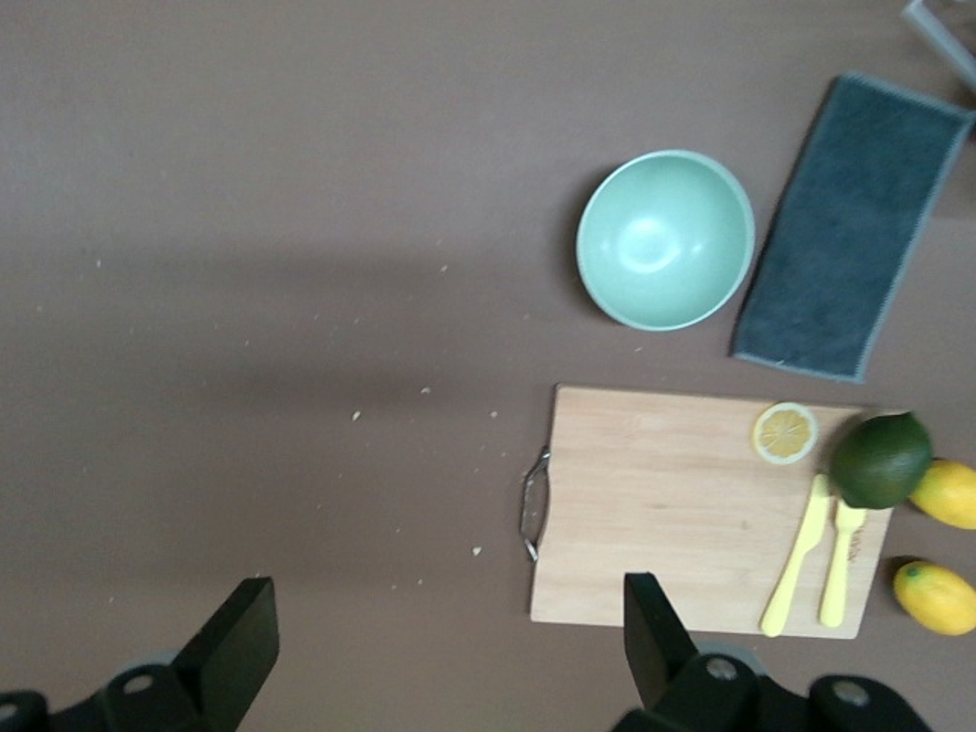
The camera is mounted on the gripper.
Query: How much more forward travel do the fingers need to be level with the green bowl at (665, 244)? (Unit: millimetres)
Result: 334mm more.
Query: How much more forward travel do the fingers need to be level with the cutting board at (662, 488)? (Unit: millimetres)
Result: 365mm more.
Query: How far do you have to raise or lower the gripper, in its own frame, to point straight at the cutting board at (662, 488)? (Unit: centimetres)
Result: Move the gripper 9.3cm down.
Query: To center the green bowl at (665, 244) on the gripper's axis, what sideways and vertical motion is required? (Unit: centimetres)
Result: You'd move 15.7cm right and 12.3cm up.
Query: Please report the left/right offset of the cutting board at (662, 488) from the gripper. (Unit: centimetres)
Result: Roughly 17.1cm right.
